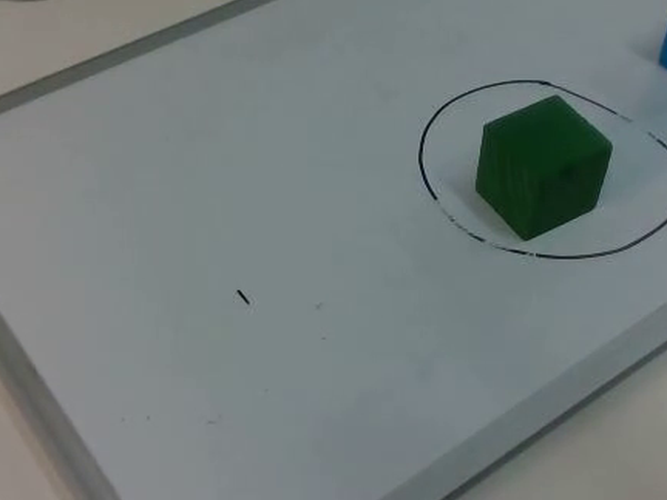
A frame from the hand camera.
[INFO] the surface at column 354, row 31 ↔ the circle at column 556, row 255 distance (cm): 24
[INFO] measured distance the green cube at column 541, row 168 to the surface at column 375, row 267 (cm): 10
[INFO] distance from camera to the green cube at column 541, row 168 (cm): 48
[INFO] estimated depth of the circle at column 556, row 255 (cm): 51
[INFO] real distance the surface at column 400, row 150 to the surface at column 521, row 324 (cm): 15
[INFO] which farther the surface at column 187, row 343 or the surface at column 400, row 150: surface at column 400, row 150
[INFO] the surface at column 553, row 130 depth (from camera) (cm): 50
